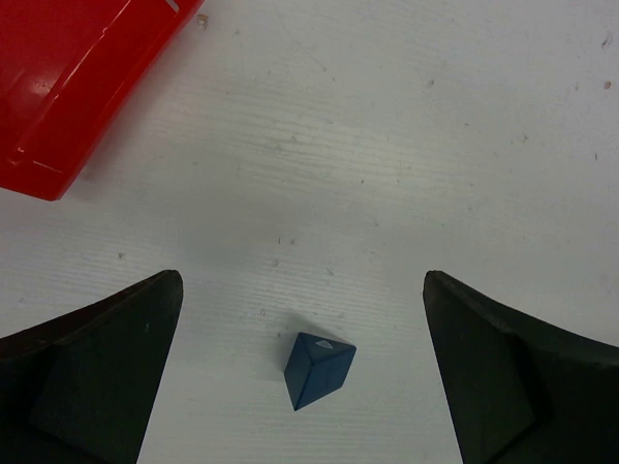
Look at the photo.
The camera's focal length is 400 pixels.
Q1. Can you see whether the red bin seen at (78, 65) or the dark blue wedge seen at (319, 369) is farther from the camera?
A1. The dark blue wedge

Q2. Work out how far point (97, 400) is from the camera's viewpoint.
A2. 0.096 m

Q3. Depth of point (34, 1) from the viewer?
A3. 0.190 m

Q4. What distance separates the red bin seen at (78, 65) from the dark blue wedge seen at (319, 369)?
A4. 0.182 m

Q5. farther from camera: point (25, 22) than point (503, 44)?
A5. No

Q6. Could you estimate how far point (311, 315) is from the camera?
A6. 0.248 m

